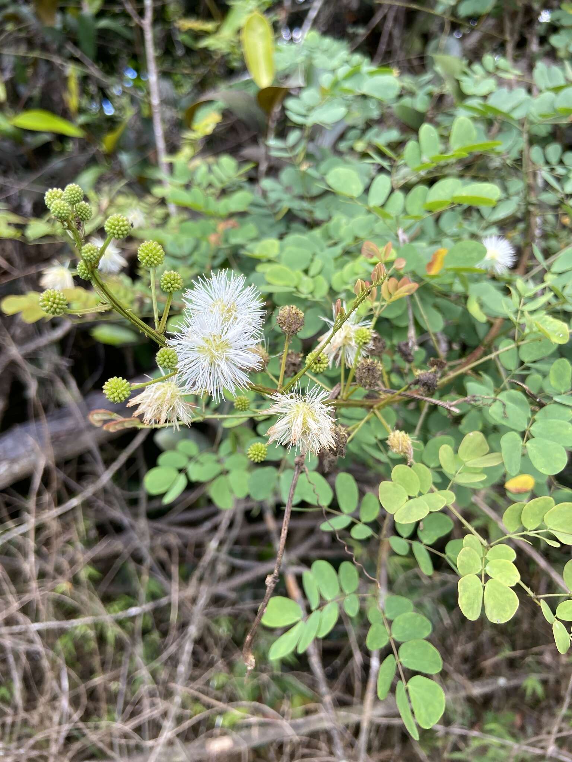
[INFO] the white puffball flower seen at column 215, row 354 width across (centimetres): 2.3
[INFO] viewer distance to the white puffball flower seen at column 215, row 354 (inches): 5.4
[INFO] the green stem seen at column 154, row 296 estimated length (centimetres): 1.5
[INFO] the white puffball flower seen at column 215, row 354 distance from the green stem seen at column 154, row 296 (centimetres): 2.0
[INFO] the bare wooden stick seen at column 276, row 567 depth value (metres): 0.141
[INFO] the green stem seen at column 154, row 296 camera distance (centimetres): 13.1
